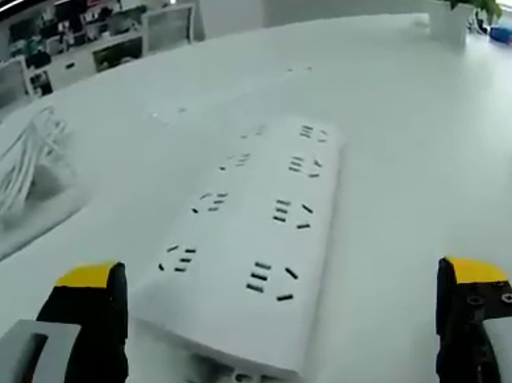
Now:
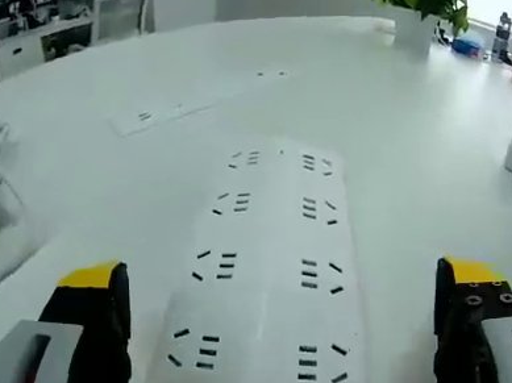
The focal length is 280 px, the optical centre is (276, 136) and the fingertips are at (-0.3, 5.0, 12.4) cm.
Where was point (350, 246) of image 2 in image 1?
[331, 197]
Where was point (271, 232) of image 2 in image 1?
[258, 179]
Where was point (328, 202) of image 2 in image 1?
[316, 161]
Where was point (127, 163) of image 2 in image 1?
[161, 144]
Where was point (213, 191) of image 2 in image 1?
[223, 155]
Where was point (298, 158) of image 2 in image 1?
[297, 128]
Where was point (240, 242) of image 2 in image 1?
[232, 188]
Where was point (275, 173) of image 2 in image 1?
[275, 139]
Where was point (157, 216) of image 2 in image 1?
[178, 180]
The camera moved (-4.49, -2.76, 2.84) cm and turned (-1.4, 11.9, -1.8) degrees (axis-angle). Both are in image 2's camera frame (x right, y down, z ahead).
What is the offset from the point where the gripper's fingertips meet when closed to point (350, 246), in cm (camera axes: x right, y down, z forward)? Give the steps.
Match in image 1: (331, 197)
Lens distortion: large, but it mostly cancels out here
With the camera's turn undone = (331, 197) rotated by (1.4, -11.9, 1.8) degrees = (270, 190)
Shift in x = 270 - 350 = -80 px
Pixels from centre = 270 - 276 = -6 px
Depth = (focal length * move right - pixels from centre * move ahead) / shift = (280 * (-4.49) - (-6) * 2.84) / (-80) = (-1257.2 - (-17.04)) / (-80) = -1240.16 / (-80) = 15.5 cm
Right of the camera: about 4.4 cm
Down from the camera: about 6.6 cm
From the fingertips = (right, down, depth) - fingertips = (4.4, 6.6, 15.5) - (-0.3, 5.0, 12.4) = (4.7, 1.6, 3.1) cm
Between the fingers? no
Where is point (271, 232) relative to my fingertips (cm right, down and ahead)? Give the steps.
Match in image 1: (258, 179)
Lens distortion: small
With the camera's turn undone = (258, 179) rotated by (1.4, -11.9, 1.8) degrees = (197, 172)
Shift in x = 197 - 271 = -74 px
Pixels from centre = 197 - 276 = -79 px
Depth = (focal length * move right - pixels from centre * move ahead) / shift = (280 * (-4.49) - (-79) * 2.84) / (-74) = (-1257.2 - (-224.36)) / (-74) = -1032.84 / (-74) = 14.0 cm
Right of the camera: about -0.3 cm
Down from the camera: about 5.0 cm
From the fingertips = (right, down, depth) - fingertips = (-0.3, 5.0, 14.0) - (-0.3, 5.0, 12.4) = (0.0, 0.0, 1.6) cm
Between the fingers? no
